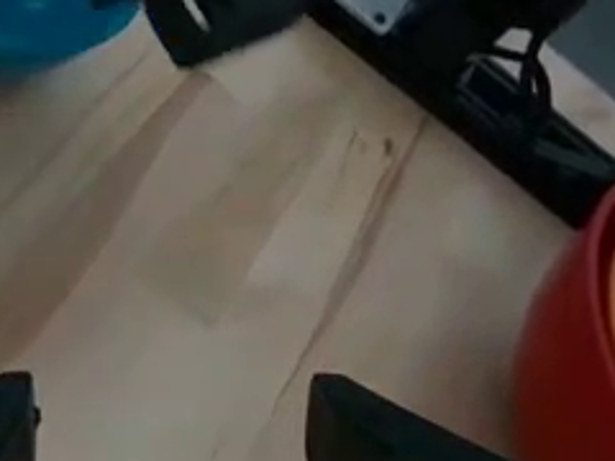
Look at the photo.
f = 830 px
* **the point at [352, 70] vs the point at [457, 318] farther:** the point at [352, 70]
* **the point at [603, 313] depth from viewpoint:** 0.41 metres
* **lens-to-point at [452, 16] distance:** 0.57 metres
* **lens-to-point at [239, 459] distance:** 0.38 metres
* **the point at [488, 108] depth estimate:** 0.62 metres
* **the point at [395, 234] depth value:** 0.52 metres
